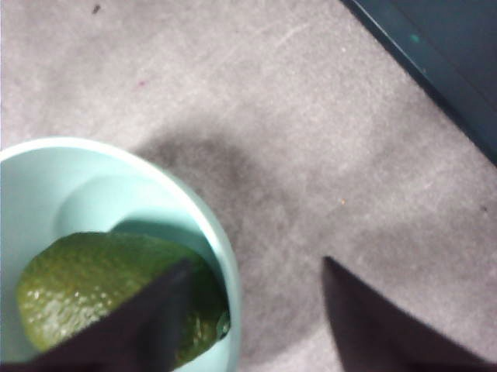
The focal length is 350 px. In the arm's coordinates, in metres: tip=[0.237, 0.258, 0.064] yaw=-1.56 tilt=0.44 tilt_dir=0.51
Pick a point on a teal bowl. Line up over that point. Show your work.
Teal bowl: pixel (66, 186)
Where the gripper would land: (274, 249)
Gap right in the picture ≈ -0.087 m
Gap up in the picture ≈ 0.028 m
Picture right, in the arm's axes = (cos(yaw), sin(yaw)) = (cos(-1.56), sin(-1.56)) = (0.011, -1.000)
Picture up, in the arm's axes = (-sin(yaw), cos(yaw)) = (1.000, 0.011)
Move = gap right × picture right + gap up × picture up = -0.087 × (0.011, -1.000) + 0.028 × (1.000, 0.011) = (0.027, 0.087) m
Target = tip + move = (0.237, 0.258) + (0.027, 0.087) = (0.264, 0.345) m
Distance to move = √(0.027² + 0.087²) = 0.091 m
Lined up to begin with (within 0.02 m)? 0.091 ≥ 0.02, so no
